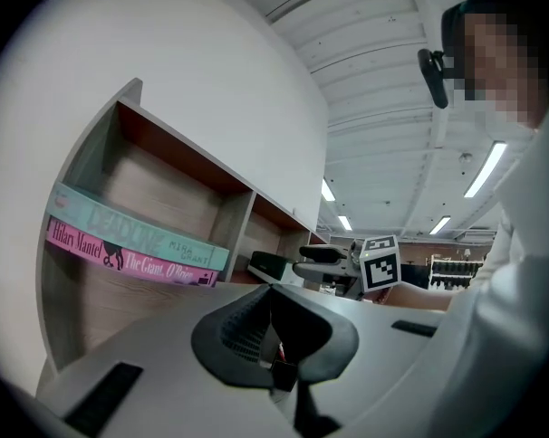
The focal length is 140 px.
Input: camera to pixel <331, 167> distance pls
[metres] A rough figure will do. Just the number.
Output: 2.39
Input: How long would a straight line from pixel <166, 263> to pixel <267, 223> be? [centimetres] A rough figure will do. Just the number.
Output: 40
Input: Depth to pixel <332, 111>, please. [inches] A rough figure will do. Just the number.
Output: 54
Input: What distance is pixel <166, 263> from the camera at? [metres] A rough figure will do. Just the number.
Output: 0.14
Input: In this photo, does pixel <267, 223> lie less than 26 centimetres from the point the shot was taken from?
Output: No.
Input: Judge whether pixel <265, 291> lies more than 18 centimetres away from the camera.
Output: No.
